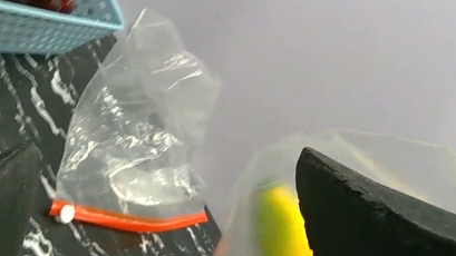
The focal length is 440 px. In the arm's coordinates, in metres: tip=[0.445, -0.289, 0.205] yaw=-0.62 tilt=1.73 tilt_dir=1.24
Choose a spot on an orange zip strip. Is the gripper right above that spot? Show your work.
Orange zip strip: pixel (91, 215)
Going straight down, the gripper lands: left of the picture
Error right in the picture ≈ 0.142 m
Error up in the picture ≈ 0.171 m
Picture right, in the arm's axes = (cos(yaw), sin(yaw)) = (cos(-0.62), sin(-0.62)) = (0.814, -0.581)
Picture up, in the arm's axes = (-sin(yaw), cos(yaw)) = (0.581, 0.814)
Move = error right · picture right + error up · picture up = 0.142 · (0.814, -0.581) + 0.171 · (0.581, 0.814) = (0.215, 0.057) m
Goal = tip + move = (0.445, -0.289) + (0.215, 0.057) = (0.660, -0.232) m
Distance to move = √(0.215² + 0.057²) = 0.222 m
Lined up (within 0.02 m)? 0.222 ≥ 0.02, so no
